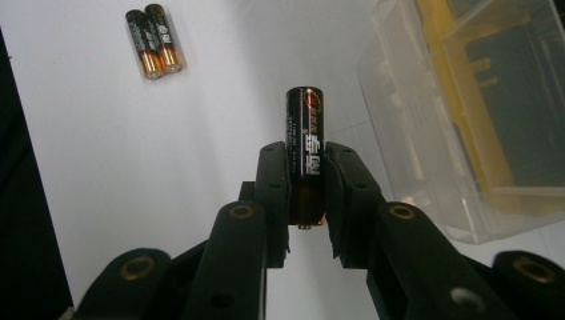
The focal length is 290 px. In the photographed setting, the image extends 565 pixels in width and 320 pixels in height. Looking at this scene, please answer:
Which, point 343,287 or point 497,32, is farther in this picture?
point 343,287

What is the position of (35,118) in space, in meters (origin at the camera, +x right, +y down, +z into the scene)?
(-0.179, -0.030, 0.208)

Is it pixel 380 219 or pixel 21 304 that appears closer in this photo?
pixel 380 219

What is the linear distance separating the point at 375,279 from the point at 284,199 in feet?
0.100

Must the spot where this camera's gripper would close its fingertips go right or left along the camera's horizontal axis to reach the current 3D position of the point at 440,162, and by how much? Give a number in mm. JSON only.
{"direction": "right", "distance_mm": 65}

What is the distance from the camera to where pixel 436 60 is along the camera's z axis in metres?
0.219

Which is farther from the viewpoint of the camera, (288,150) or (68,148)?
(68,148)

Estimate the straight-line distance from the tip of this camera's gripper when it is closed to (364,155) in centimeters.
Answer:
12.3

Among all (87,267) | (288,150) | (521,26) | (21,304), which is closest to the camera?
(288,150)

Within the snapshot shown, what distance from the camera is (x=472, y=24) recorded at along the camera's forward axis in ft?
0.616

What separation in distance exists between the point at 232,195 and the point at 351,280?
10.8cm

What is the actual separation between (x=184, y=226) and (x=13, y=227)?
17.8cm

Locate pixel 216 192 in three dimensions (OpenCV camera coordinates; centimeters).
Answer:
(-4.8, 2.4, 21.2)

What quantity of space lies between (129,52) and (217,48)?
0.066 metres

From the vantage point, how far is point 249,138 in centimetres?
21.8

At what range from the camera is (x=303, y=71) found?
0.225 metres

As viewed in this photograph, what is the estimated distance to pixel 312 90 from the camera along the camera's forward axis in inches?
4.16

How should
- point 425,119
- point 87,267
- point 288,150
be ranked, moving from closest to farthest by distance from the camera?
point 288,150
point 425,119
point 87,267

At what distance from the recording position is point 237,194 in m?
0.214

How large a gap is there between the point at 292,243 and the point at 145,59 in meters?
0.169

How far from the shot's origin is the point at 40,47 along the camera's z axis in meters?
0.213

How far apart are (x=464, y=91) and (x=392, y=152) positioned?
0.066m

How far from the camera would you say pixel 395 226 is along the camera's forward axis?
0.219 ft

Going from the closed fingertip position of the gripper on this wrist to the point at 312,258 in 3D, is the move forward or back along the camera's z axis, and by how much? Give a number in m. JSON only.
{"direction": "forward", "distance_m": 0.100}

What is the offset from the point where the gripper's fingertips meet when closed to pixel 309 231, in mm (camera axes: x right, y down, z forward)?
(12, 46, 102)

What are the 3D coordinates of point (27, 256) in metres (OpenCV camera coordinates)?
(-0.228, 0.087, 0.258)

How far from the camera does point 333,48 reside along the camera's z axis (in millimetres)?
229
